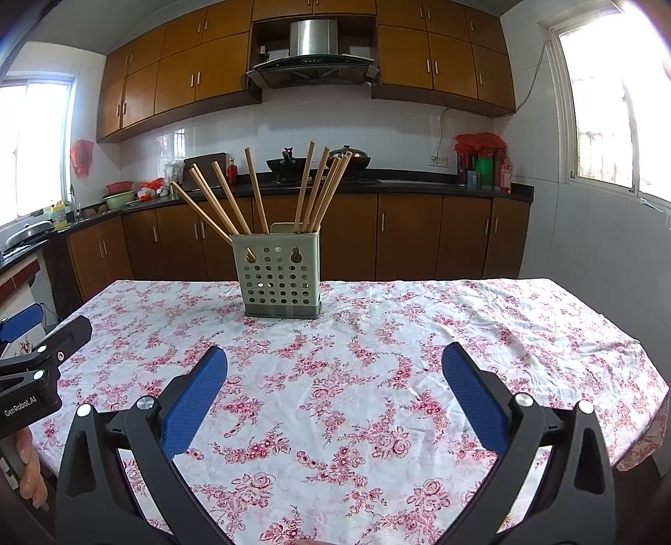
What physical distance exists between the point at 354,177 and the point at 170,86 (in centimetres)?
164.6

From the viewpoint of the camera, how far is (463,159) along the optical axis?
175.9 centimetres

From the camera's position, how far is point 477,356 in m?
0.302

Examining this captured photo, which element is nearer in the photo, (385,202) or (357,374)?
(357,374)

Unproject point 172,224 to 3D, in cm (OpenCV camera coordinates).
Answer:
(-111.4, -32.9, 149.8)

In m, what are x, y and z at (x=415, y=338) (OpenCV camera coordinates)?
(0.119, 0.098, 0.362)

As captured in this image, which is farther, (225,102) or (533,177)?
(225,102)

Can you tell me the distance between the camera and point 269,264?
37.8 cm

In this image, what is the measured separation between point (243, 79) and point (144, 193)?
1.304 metres

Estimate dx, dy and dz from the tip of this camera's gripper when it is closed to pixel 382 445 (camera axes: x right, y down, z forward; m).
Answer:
(0.043, 0.125, 0.070)

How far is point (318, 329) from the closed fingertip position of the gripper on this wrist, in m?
0.261

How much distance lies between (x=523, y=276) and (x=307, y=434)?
2007 mm

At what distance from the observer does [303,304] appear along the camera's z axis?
1.334 ft

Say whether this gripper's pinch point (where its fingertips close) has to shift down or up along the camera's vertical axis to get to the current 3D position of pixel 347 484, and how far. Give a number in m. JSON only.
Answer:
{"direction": "down", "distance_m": 0.141}

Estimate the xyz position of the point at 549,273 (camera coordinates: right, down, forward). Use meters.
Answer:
(1.435, 0.009, 1.296)

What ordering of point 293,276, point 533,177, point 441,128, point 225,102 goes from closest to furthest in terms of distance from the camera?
point 293,276, point 533,177, point 225,102, point 441,128

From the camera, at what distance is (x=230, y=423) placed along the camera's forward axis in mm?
216

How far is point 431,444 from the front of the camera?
0.194 metres

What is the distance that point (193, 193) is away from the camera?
1642 millimetres

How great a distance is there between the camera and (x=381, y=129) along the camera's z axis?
5.927 ft

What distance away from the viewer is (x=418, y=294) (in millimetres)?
493

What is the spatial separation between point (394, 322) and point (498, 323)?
182 millimetres

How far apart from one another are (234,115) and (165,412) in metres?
2.296

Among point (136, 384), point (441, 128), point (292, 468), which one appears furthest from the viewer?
point (441, 128)

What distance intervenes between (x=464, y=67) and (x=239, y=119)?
1.813 meters

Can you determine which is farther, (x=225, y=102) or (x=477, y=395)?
(x=225, y=102)

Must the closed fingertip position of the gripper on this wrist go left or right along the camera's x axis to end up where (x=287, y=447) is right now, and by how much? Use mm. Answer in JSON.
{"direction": "left", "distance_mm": 46}
